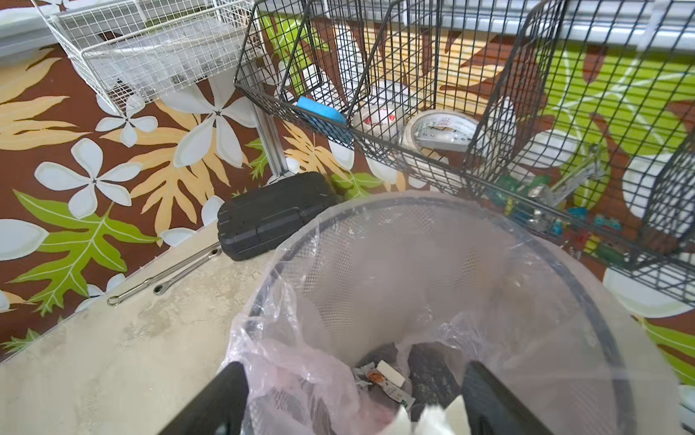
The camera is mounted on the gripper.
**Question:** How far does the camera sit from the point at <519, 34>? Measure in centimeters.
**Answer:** 18.2 cm.

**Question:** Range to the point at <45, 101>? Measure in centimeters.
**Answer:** 46.6 cm.

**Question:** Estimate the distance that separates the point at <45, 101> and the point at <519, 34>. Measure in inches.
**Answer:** 26.3 in.

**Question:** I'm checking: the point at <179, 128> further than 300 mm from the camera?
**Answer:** Yes.

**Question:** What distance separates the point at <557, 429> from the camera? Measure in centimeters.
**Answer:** 16.3 cm.

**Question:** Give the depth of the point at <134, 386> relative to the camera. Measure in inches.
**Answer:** 18.0 in.

